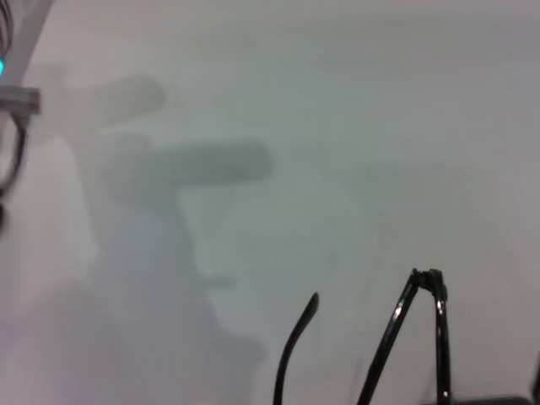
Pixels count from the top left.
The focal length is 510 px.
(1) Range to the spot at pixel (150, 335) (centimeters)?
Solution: 31.9
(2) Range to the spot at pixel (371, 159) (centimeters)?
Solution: 42.7
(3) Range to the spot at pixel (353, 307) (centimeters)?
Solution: 33.7
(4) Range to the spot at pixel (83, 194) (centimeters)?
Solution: 38.6
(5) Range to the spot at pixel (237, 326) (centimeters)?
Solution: 32.7
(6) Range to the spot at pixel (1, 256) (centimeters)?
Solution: 35.2
